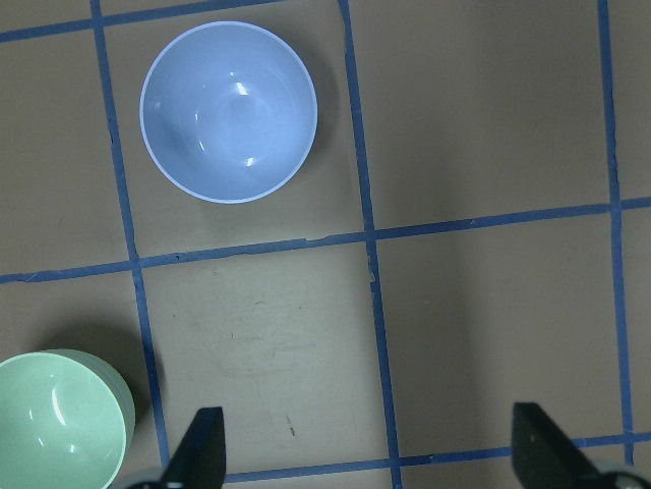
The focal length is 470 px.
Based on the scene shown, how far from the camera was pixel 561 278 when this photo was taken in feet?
1.53

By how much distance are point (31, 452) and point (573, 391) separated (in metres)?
0.55

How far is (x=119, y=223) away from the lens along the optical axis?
480 mm

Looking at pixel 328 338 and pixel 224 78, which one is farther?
pixel 328 338

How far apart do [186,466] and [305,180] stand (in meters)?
0.38

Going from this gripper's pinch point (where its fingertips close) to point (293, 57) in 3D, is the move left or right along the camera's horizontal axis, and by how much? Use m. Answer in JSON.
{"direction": "left", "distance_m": 0.041}

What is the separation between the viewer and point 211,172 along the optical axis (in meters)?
0.44

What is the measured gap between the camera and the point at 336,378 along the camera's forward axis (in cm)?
48.7

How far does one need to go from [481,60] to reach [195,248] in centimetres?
33.5

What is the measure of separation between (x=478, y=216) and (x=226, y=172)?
249 mm

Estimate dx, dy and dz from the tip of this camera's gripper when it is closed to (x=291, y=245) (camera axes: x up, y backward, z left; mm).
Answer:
(59, -316, 50)

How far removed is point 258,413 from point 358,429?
4.15 inches

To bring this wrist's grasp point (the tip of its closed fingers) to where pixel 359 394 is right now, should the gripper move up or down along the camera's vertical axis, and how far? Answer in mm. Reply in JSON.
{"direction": "down", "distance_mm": 96}

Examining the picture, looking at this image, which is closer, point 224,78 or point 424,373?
point 224,78

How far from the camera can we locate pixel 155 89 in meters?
0.40

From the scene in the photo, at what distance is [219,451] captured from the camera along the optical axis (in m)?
0.14

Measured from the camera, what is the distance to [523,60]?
1.471 ft

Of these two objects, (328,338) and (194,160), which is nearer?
(194,160)

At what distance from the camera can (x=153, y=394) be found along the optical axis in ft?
1.63

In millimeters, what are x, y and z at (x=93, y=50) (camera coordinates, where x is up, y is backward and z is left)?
(193, -464, 232)

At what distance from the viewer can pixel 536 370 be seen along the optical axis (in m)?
0.48

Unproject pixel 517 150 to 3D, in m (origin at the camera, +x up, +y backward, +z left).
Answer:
(0.093, -0.457, -0.183)

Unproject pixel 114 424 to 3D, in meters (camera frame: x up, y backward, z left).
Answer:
(-0.185, -0.490, 0.222)

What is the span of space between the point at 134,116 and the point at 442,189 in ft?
1.03

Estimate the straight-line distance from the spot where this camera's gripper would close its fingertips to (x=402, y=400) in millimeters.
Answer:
347
